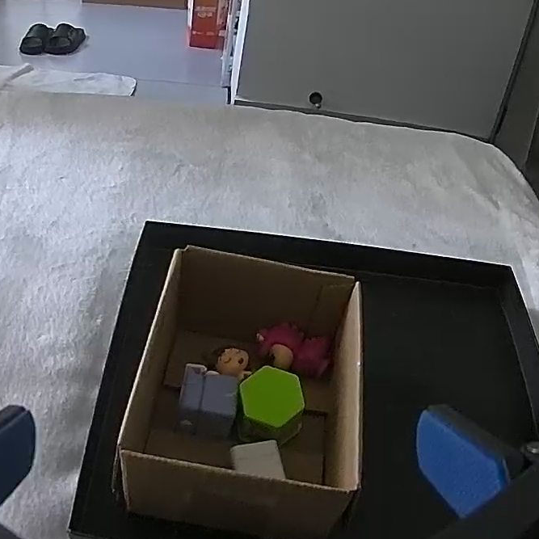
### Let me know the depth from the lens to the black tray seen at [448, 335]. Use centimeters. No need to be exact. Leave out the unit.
57

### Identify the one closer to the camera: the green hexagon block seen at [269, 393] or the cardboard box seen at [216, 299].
green hexagon block

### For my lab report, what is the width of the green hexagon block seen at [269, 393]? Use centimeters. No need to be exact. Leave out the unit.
5

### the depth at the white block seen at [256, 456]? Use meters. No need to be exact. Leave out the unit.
0.41

